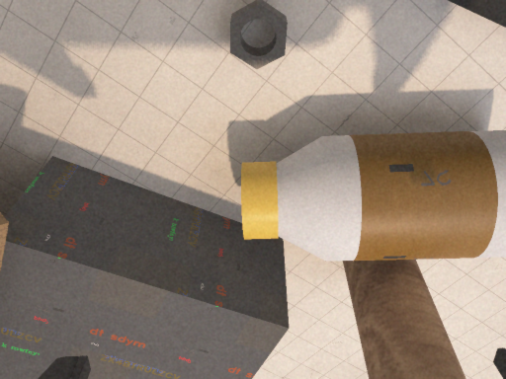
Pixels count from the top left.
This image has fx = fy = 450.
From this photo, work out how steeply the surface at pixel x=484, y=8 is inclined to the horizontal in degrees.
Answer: 30°
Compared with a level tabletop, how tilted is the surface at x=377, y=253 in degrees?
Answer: 24°
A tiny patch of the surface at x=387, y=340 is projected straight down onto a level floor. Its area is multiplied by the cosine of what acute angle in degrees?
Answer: 90°
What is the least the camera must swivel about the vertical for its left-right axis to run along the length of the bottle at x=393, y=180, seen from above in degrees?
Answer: 3°
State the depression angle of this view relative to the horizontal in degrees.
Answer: 57°
